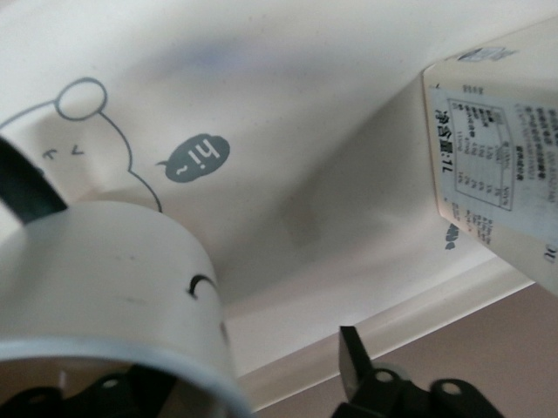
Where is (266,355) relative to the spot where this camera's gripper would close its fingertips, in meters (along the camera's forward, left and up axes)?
(0.024, -0.002, -0.018)

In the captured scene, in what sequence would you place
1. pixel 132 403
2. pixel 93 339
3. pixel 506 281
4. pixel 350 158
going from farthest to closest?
pixel 506 281 → pixel 350 158 → pixel 132 403 → pixel 93 339

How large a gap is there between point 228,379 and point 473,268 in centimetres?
14.7

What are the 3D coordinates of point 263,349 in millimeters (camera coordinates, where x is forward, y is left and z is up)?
(186, 10, -76)

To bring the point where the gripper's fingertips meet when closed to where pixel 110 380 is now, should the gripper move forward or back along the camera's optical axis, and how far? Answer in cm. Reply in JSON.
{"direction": "back", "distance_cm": 5.6}

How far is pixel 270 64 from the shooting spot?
0.408 ft

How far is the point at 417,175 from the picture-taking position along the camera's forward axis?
0.508 ft

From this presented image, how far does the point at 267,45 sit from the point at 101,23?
55mm

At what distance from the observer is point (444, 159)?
14.3cm

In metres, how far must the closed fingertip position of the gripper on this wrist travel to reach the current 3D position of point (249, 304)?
0.018

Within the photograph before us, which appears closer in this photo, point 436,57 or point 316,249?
point 436,57

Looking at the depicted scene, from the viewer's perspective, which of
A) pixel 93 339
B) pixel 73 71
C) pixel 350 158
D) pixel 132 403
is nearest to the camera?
pixel 93 339

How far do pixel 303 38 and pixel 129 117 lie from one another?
0.070m

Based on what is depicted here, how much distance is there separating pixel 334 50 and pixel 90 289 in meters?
0.113

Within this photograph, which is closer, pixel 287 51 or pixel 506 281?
pixel 287 51

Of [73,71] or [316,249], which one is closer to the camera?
[73,71]

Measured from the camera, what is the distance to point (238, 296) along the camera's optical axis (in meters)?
0.169

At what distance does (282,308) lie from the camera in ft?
0.579

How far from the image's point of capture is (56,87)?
0.116 meters

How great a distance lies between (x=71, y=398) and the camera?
0.108 meters

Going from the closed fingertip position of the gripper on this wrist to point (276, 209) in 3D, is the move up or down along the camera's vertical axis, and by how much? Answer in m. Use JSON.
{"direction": "up", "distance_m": 0.064}

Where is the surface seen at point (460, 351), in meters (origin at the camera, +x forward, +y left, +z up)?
(0.217, -0.116, -0.090)

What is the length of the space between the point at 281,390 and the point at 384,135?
0.152 meters

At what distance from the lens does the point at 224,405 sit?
113mm

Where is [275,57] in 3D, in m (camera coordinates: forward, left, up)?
(0.124, 0.003, 0.057)

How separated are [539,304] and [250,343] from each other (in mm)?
179

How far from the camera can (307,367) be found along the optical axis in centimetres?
19.4
